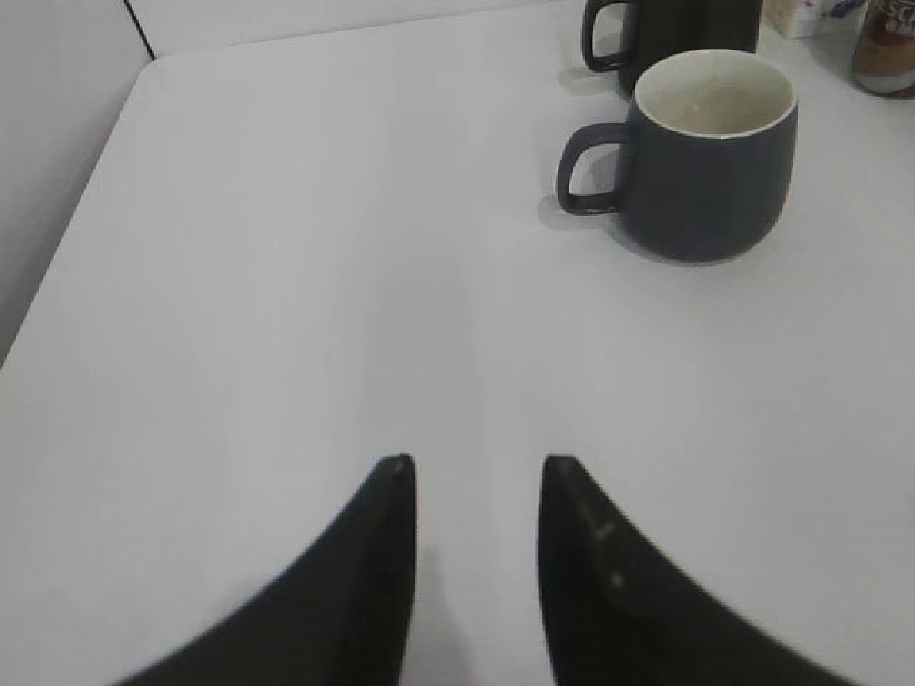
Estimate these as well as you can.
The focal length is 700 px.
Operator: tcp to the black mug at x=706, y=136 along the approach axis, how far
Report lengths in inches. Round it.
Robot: 9 in
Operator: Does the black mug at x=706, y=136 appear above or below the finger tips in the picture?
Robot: above
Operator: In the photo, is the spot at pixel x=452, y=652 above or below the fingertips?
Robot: below
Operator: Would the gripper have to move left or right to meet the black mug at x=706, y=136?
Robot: right
